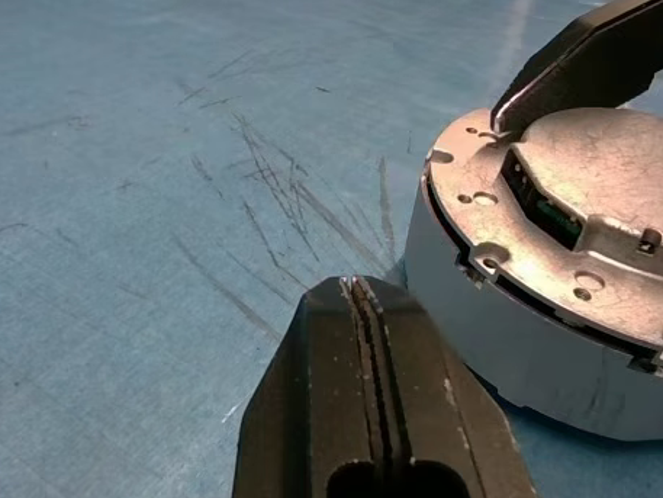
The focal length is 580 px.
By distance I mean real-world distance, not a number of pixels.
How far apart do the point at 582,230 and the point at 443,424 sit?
0.070 m

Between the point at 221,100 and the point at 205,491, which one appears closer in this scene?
the point at 205,491

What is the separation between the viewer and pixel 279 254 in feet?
0.494

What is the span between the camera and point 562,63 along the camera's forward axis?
15.2 cm

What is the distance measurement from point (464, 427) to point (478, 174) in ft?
0.280

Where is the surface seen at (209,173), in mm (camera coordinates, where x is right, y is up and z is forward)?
(-38, 23, 178)

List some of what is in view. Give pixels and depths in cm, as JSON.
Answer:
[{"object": "motor housing", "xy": [591, 262], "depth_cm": 11.7}]

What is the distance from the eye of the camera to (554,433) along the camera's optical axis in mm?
119

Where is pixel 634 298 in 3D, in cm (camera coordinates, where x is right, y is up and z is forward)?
(5.7, -0.9, 11.0)

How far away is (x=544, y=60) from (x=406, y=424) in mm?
122

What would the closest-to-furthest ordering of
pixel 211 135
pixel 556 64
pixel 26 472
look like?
pixel 26 472 → pixel 556 64 → pixel 211 135

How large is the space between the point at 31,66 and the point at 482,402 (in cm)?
22.8

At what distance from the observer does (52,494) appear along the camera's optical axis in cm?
9.2

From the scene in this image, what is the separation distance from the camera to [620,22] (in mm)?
155

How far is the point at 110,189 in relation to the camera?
16.3cm

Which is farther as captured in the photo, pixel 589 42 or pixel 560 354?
pixel 589 42

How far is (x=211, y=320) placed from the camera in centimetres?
12.8

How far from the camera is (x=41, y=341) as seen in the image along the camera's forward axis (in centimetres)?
11.6
